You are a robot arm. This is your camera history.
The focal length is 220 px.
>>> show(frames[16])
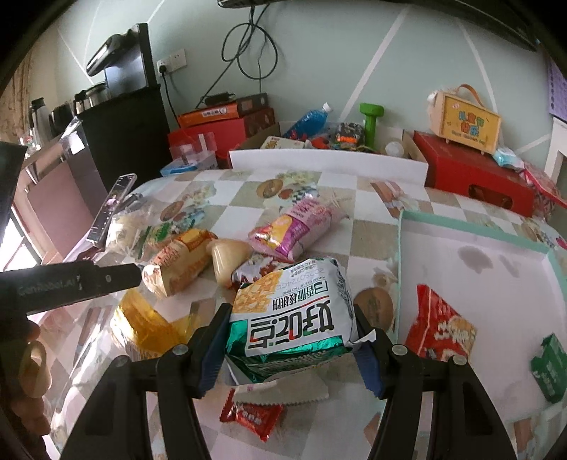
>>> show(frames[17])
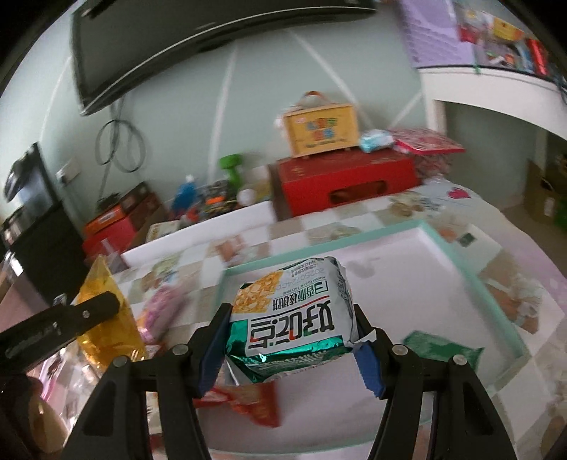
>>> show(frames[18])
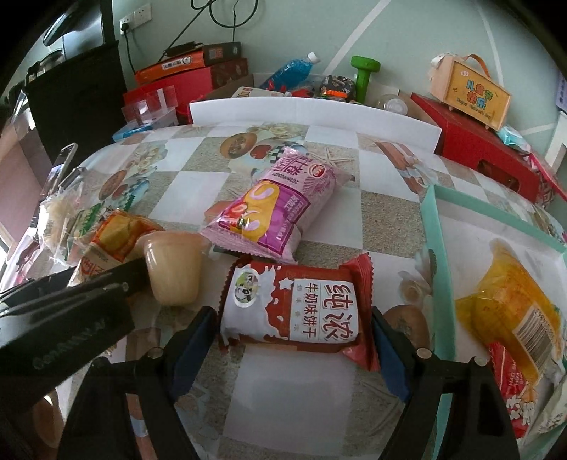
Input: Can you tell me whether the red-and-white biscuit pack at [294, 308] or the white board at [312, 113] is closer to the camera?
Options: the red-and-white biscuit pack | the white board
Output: the red-and-white biscuit pack
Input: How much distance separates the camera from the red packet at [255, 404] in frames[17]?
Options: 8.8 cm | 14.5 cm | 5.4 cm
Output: 14.5 cm
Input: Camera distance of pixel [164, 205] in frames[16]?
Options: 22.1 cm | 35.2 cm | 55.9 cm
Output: 35.2 cm
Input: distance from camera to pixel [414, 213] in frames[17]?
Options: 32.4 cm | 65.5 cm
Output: 32.4 cm
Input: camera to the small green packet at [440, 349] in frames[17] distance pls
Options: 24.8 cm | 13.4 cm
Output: 13.4 cm
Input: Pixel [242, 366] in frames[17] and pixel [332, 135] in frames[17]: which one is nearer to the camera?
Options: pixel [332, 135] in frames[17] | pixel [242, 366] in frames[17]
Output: pixel [242, 366] in frames[17]
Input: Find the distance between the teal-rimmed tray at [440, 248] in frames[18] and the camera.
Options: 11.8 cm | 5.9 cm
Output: 11.8 cm
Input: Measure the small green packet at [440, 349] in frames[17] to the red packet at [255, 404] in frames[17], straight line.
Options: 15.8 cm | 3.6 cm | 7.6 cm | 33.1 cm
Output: 15.8 cm
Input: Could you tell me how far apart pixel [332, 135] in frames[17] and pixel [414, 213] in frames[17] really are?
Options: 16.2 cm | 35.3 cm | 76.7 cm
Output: 35.3 cm
